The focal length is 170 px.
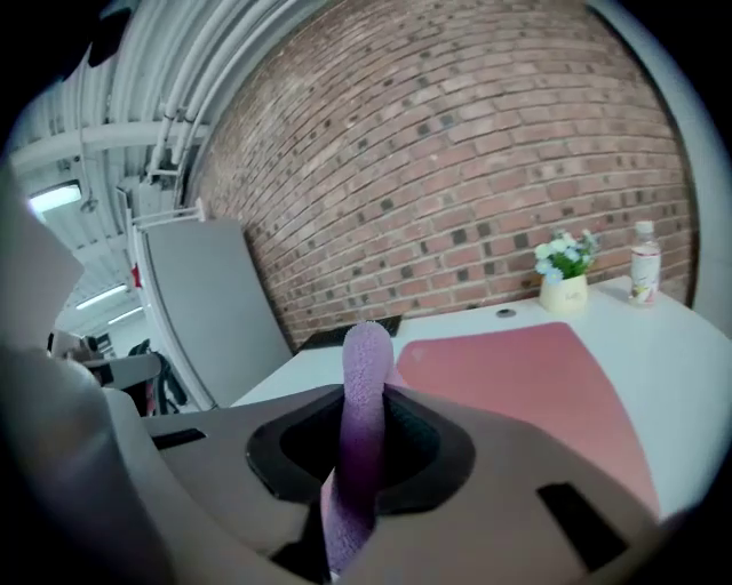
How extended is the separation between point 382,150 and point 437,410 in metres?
0.66

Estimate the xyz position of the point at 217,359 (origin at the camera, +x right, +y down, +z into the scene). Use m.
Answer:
(-0.659, 0.271, 0.603)

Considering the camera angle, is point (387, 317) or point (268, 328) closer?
point (387, 317)

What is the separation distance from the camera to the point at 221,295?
67.1 centimetres

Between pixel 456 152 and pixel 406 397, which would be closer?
pixel 406 397

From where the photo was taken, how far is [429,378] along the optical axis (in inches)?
12.19

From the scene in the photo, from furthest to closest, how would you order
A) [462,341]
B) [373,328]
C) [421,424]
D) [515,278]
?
[515,278] > [462,341] > [373,328] > [421,424]

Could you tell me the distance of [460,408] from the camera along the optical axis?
0.07 meters

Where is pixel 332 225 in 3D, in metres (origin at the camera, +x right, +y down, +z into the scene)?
(-0.134, -0.284, 0.638)

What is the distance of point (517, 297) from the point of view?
444mm

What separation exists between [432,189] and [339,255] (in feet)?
1.35

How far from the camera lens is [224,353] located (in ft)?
2.09

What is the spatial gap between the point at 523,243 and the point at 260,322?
1.15 m

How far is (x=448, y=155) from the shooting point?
392 millimetres

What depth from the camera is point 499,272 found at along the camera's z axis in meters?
0.45

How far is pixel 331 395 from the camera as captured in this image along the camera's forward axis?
0.282ft

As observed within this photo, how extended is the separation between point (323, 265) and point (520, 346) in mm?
711

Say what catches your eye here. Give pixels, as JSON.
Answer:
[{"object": "small potted plant", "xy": [564, 273]}, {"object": "bottle", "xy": [644, 261]}]
